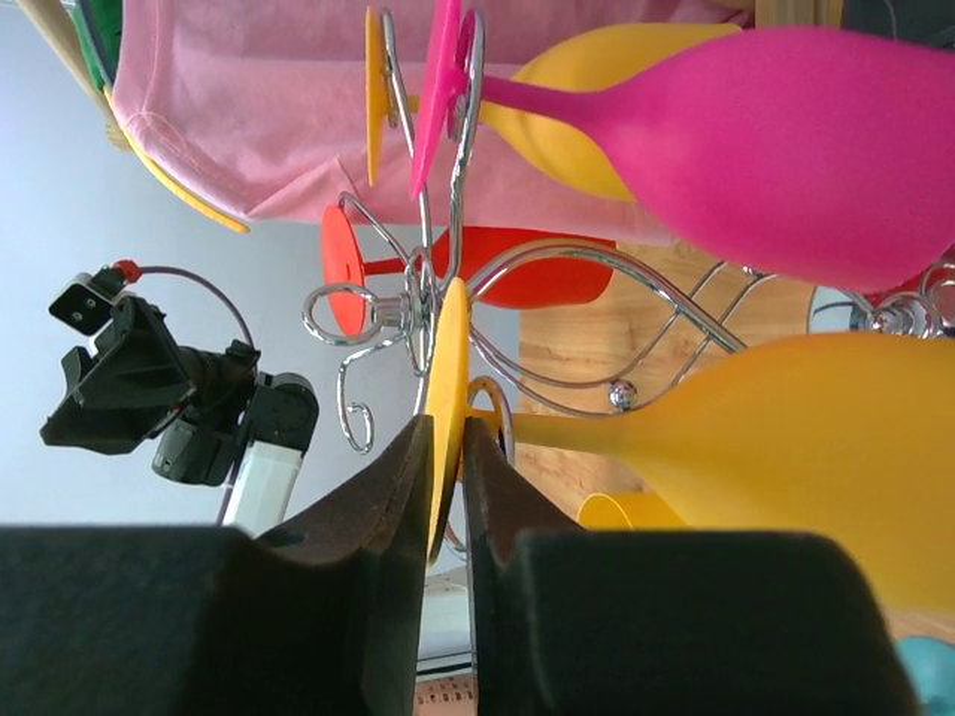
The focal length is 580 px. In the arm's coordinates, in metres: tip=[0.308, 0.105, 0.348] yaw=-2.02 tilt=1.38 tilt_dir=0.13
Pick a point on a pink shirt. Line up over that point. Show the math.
Pink shirt: at (240, 93)
Going straight down, the gripper lands at: (542, 429)
Gap right in the picture ≈ -0.195 m
Gap up in the picture ≈ 0.185 m
Picture right, in the arm's axes = (cos(yaw), sin(yaw)) = (cos(-2.02), sin(-2.02)) = (-0.434, -0.901)
Picture up, in the arm's axes = (-sin(yaw), cos(yaw)) = (0.901, -0.434)
Move = gap right × picture right + gap up × picture up = -0.195 × (-0.434, -0.901) + 0.185 × (0.901, -0.434) = (0.251, 0.095) m
Goal = tip + move = (0.308, 0.105) + (0.251, 0.095) = (0.559, 0.200) m
Distance to move = √(0.251² + 0.095²) = 0.268 m
Lined up already (within 0.02 m)? 0.268 ≥ 0.02, so no
